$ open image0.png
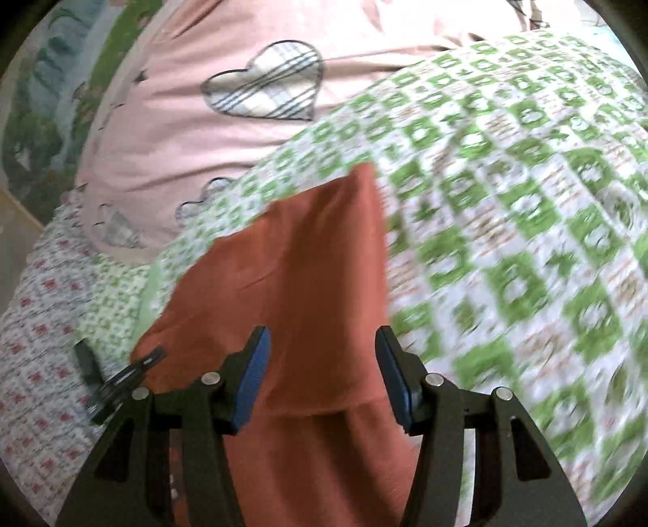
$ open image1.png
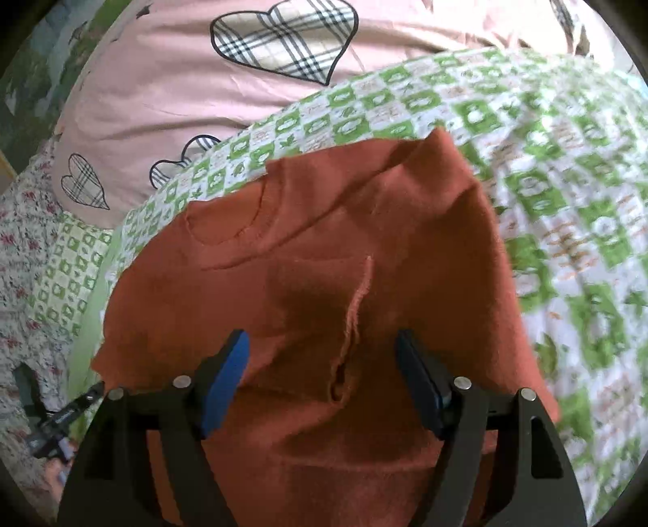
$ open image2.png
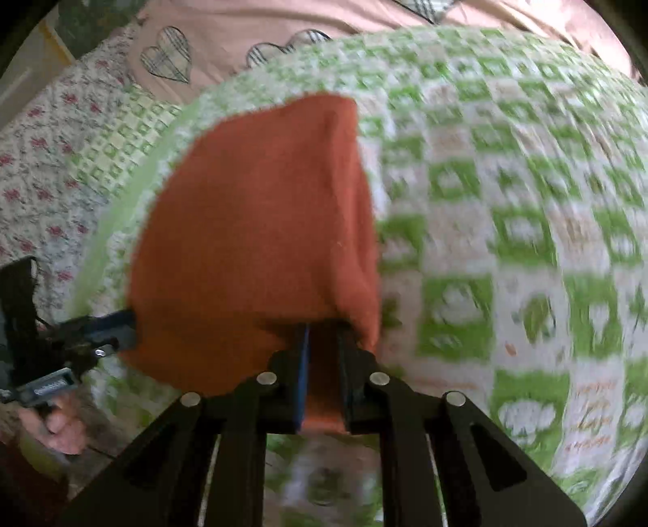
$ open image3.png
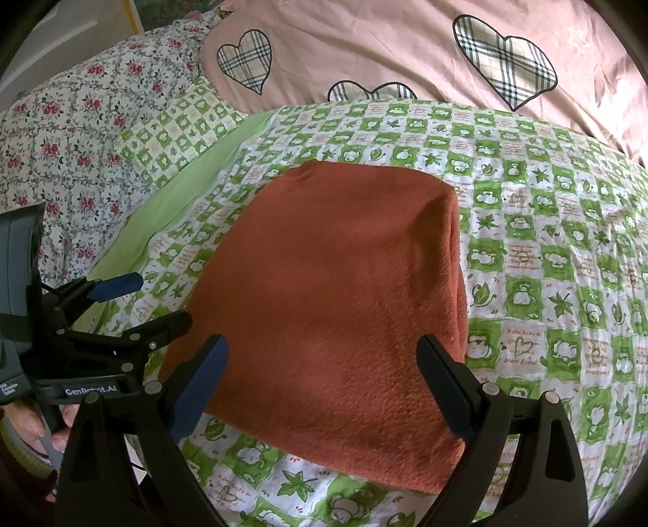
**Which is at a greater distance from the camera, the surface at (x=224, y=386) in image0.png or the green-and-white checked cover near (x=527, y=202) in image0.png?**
green-and-white checked cover near (x=527, y=202) in image0.png

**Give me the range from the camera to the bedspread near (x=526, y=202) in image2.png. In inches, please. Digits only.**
4.1

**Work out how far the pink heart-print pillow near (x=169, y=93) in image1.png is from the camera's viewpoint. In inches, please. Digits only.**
10.2

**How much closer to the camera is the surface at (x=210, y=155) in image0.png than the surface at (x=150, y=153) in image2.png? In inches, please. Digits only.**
2.6

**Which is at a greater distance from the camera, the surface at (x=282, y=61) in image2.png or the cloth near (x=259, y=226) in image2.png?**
surface at (x=282, y=61) in image2.png

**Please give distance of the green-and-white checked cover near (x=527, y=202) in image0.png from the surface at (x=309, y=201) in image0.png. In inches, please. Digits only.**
8.8

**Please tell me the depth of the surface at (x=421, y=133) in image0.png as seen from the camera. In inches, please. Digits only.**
8.7

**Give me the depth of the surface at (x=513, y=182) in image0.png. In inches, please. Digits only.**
5.5

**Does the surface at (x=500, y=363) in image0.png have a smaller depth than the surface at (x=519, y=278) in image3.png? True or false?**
true

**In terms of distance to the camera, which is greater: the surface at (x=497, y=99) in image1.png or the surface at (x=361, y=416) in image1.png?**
surface at (x=497, y=99) in image1.png

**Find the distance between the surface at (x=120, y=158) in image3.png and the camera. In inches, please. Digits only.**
17.4

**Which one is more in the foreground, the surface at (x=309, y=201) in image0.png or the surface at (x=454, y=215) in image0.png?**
surface at (x=454, y=215) in image0.png

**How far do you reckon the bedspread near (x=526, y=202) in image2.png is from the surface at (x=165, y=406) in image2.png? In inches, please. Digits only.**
11.0

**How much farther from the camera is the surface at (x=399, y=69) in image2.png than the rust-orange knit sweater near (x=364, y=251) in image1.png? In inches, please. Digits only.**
2.8

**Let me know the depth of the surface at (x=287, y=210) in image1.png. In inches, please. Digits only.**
8.3

